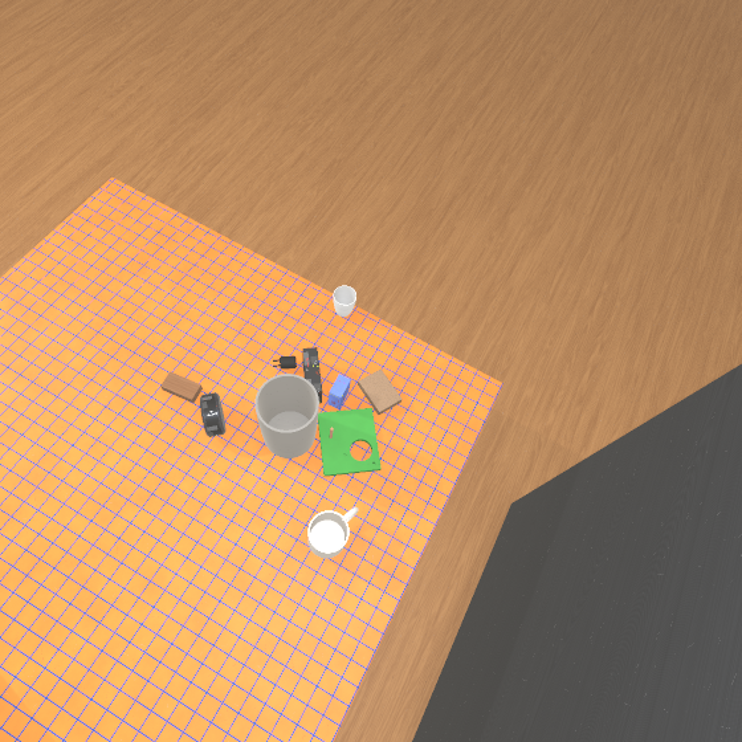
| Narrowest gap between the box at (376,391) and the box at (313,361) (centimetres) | 8.3 cm |
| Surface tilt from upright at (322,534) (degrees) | 90° |
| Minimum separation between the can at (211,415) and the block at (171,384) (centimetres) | 2.7 cm |
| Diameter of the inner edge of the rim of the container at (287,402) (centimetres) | 10.4 cm |
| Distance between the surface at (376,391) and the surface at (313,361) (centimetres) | 15.1 cm |
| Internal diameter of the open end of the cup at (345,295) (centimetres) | 4.9 cm |
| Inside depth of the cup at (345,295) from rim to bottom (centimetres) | 6.0 cm |
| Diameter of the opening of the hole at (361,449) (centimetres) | 4.6 cm |
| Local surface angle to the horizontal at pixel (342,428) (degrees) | 0° |
